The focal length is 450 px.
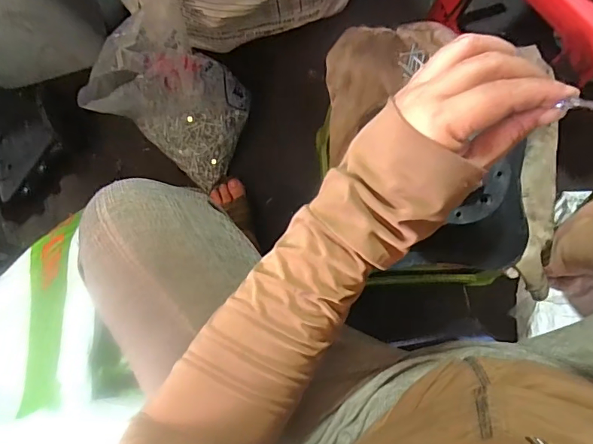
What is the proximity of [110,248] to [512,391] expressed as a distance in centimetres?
29.0

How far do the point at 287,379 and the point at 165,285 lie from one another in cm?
11.1

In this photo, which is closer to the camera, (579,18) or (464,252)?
(464,252)

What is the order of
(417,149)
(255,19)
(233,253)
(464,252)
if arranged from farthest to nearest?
(255,19) → (464,252) → (233,253) → (417,149)

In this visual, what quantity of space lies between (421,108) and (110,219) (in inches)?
8.80

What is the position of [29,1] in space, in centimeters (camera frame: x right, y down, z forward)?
(-35.4, -28.9, 60.0)

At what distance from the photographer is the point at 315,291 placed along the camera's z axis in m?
0.272

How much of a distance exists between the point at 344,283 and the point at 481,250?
0.300 metres

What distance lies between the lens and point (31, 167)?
781 mm

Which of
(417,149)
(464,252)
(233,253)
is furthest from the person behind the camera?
(464,252)

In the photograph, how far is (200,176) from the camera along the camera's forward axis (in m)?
0.776

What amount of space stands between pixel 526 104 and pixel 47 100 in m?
0.725

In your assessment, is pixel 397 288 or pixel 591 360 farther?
pixel 397 288

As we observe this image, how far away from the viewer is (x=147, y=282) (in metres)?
0.320

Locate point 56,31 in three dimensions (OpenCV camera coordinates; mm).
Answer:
(-365, -286, 685)

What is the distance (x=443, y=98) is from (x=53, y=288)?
1.805 ft

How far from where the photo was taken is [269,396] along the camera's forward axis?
0.284 metres

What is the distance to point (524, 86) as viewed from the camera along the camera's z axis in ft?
0.798

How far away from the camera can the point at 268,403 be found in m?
0.286

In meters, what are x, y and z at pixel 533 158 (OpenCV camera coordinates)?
(0.262, -0.069, 0.525)

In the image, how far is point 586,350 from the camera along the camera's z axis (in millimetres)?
398

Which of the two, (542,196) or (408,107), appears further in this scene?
(542,196)

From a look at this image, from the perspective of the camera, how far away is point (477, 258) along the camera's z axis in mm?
519
